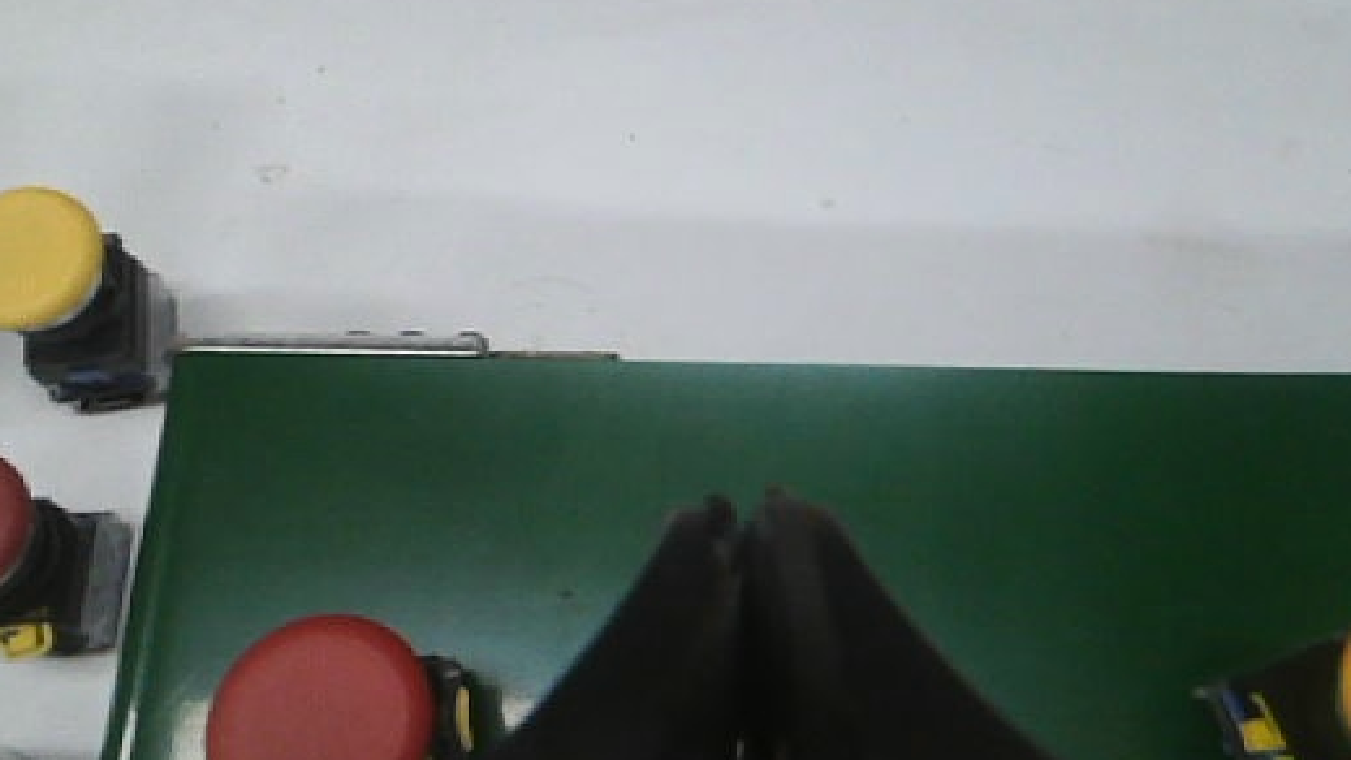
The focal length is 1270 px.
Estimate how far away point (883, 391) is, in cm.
32.3
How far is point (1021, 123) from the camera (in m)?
0.433
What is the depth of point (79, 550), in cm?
33.1
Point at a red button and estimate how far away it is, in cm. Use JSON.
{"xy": [318, 727], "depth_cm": 23.2}
